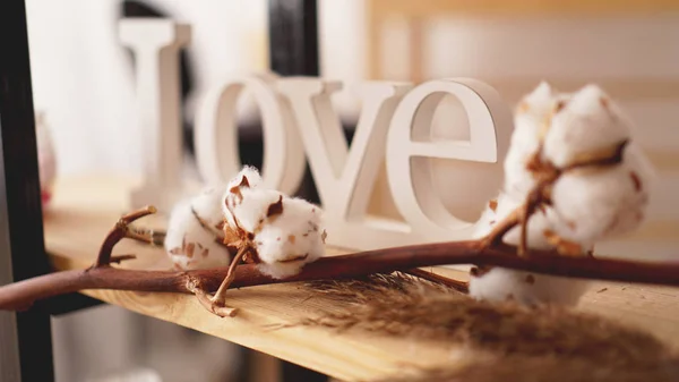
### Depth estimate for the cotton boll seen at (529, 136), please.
50.3 centimeters

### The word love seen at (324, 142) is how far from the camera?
69.8 centimeters

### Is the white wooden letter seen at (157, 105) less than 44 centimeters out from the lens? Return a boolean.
false

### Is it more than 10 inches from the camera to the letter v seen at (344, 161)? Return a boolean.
true

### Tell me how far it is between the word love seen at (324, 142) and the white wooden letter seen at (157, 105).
14.1 centimeters

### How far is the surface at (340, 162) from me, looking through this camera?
70.1 centimeters

